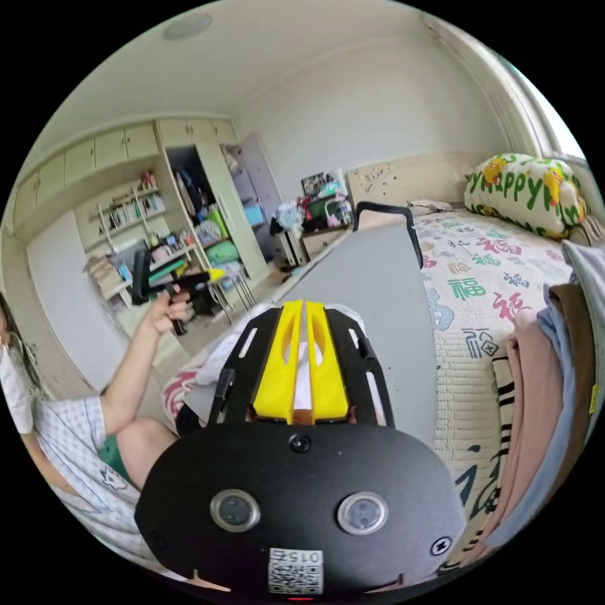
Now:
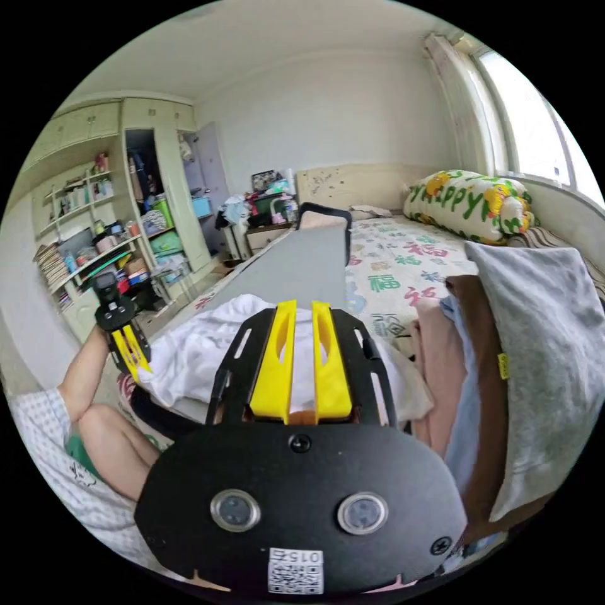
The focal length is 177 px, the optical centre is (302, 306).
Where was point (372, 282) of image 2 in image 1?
[455, 287]
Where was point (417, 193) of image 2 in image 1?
[476, 182]
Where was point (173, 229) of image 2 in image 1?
[229, 237]
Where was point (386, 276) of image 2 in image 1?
[468, 281]
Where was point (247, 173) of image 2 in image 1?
[297, 178]
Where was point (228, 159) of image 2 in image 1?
[275, 166]
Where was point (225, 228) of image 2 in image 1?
[280, 234]
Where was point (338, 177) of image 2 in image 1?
[390, 172]
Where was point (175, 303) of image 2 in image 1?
[232, 308]
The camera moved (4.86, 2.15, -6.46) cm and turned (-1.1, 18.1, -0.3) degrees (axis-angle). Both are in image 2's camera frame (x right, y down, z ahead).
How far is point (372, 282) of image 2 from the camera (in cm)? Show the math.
Match in image 1: (455, 287)
Lens distortion: too large to triangulate
Depth: about 55.4 cm
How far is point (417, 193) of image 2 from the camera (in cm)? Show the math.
Match in image 1: (476, 182)
Lens distortion: too large to triangulate
Depth: about 120.0 cm
